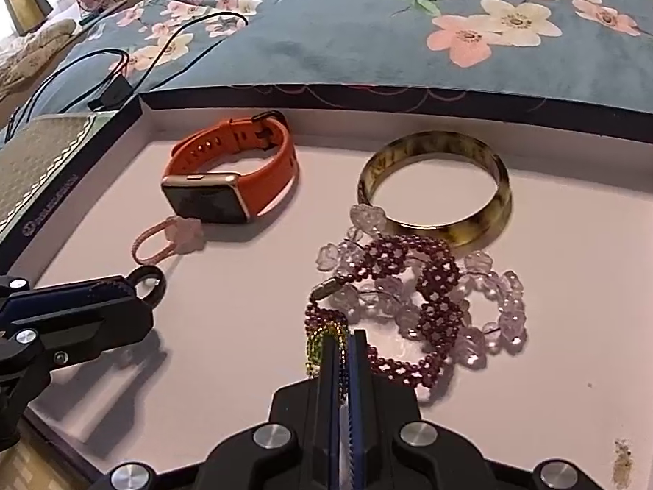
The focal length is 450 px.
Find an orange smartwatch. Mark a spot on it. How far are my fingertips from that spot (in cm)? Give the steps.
Where the fingertips would meet: at (342, 362), depth: about 12.9 cm
Orange smartwatch: at (211, 197), depth: about 18.9 cm
Forward = object depth - fingertip depth = 18.9 - 12.9 = 6.0 cm
Right of the fingertips: about -5.6 cm
Down from the fingertips: about -5.4 cm
Total distance = sqrt(forward^2 + right^2 + down^2) = sqrt(6.0^2 + (-5.6)^2 + (-5.4)^2) = 9.8 cm
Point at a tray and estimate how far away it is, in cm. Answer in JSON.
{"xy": [603, 234], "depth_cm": 15.0}
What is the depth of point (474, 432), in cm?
11.9
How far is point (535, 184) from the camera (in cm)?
17.4
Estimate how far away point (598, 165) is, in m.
0.164
